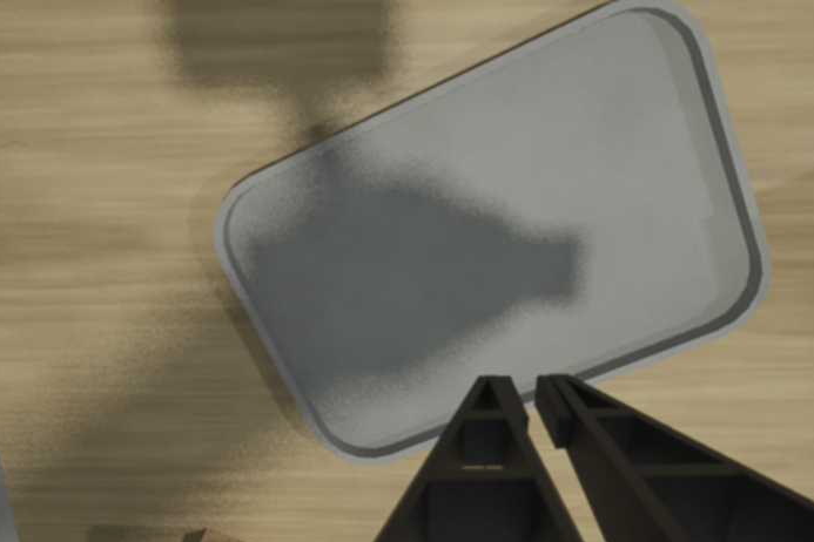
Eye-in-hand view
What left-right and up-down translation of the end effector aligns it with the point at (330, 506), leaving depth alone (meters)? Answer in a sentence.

That's 0.048 m left and 0.110 m down.

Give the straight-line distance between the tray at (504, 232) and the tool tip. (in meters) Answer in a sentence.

The tray is 0.093 m away.

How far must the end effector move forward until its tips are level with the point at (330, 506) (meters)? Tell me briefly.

Around 0.087 m to go.

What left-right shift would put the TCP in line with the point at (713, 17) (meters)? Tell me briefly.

Should be 0.079 m right.

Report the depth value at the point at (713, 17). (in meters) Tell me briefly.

Estimated at 0.173 m.

